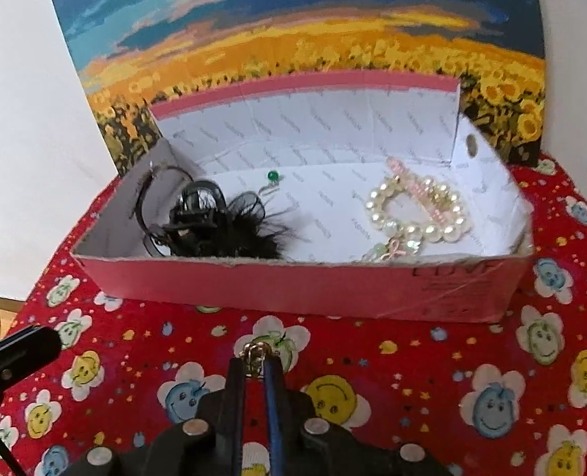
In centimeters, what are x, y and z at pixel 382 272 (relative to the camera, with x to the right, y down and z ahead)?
(3.8, 1.4, 12.8)

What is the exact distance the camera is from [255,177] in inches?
11.14

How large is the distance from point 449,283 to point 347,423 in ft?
0.26

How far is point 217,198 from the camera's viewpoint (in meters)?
0.18

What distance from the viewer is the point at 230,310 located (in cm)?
17.9

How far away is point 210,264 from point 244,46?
21.4 centimetres

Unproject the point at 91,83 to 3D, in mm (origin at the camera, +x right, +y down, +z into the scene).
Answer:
(-218, -191, 271)

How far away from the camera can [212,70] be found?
10.29 inches

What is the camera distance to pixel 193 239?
0.569 ft

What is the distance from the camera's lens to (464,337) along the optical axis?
142mm

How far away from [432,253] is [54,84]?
50.5 cm

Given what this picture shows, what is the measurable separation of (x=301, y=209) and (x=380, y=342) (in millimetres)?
120

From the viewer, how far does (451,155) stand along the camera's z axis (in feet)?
0.80

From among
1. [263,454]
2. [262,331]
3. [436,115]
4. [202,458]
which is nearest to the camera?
[202,458]

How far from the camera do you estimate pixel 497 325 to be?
0.468 feet

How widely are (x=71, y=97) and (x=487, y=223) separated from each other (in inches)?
19.77

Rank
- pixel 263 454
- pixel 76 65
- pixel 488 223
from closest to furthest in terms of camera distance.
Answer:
pixel 263 454, pixel 488 223, pixel 76 65

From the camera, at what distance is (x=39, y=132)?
0.37 m

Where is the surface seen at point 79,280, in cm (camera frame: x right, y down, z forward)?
(-18.9, 3.1, 22.7)

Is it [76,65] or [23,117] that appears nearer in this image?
[76,65]

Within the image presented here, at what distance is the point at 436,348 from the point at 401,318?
0.98 inches

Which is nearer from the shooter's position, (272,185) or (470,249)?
(470,249)

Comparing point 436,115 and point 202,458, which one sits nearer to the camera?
point 202,458
